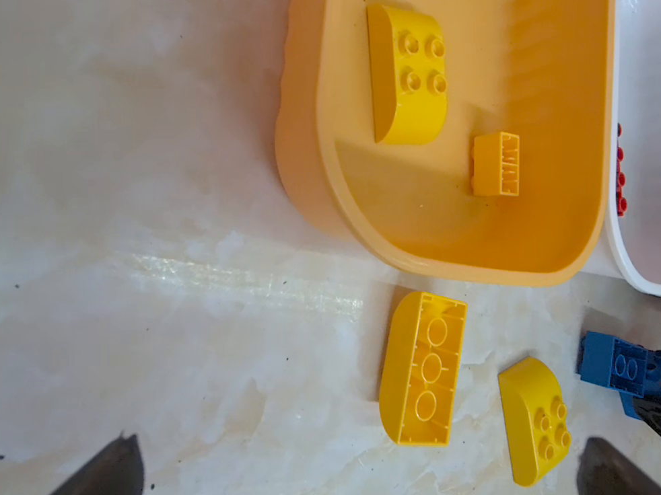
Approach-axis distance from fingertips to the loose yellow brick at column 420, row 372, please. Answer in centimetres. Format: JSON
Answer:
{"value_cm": 9.5}
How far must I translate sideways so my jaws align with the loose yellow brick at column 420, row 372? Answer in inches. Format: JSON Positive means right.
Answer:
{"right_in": 1.2}
